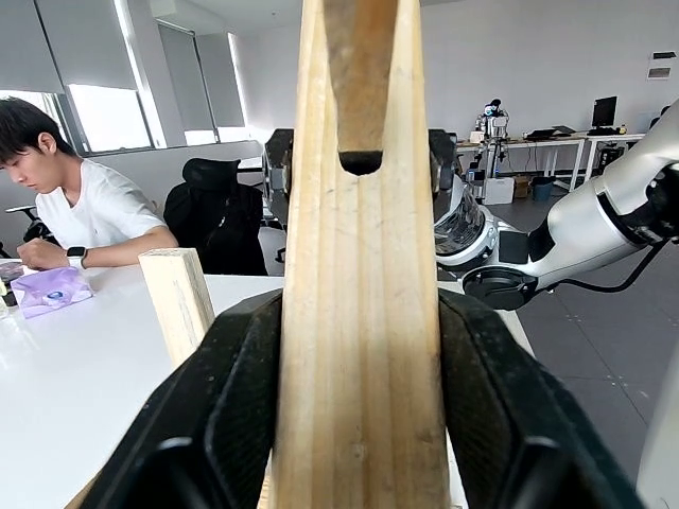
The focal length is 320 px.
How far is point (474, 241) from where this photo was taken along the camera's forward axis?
305 millimetres

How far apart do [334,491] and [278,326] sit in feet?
0.13

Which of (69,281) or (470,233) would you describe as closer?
(470,233)

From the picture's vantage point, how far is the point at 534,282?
0.32 meters

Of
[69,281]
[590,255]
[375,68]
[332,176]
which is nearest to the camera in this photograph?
[375,68]

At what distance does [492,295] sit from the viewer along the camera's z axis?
321 mm

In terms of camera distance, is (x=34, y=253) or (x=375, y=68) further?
(x=34, y=253)

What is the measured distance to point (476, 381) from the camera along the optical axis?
0.199 ft

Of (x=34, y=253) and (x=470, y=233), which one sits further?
(x=34, y=253)

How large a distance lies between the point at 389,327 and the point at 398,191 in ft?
0.12

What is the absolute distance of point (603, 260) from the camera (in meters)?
0.29

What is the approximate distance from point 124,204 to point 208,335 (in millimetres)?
1054

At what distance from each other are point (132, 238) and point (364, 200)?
104.5 centimetres

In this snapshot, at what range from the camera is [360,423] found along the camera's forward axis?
71 mm

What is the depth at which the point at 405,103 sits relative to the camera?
9.2 cm

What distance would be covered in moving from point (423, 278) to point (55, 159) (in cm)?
118.3

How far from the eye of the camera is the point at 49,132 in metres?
0.85

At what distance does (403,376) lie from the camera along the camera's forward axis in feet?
0.24

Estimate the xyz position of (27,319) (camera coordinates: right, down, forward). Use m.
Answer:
(-0.661, 0.092, 0.655)

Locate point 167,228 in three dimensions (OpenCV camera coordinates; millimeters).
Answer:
(-512, -131, 908)

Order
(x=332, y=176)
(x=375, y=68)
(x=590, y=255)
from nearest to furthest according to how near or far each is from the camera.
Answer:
1. (x=375, y=68)
2. (x=332, y=176)
3. (x=590, y=255)

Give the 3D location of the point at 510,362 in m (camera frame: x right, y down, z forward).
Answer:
(0.029, 0.016, 0.058)

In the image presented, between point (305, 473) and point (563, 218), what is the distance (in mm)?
324
